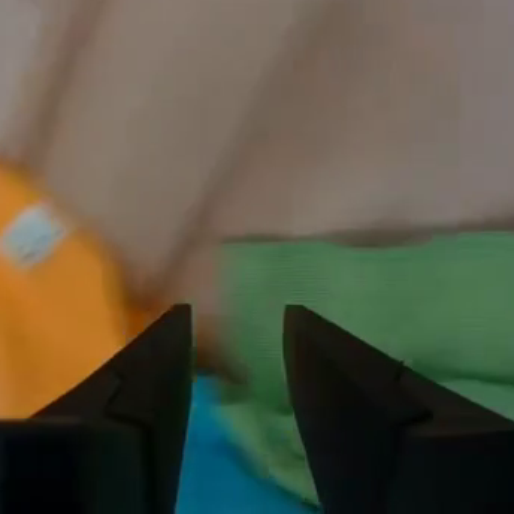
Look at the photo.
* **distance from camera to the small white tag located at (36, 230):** 9 inches
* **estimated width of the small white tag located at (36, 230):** 1 inch
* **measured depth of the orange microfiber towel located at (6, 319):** 9 inches
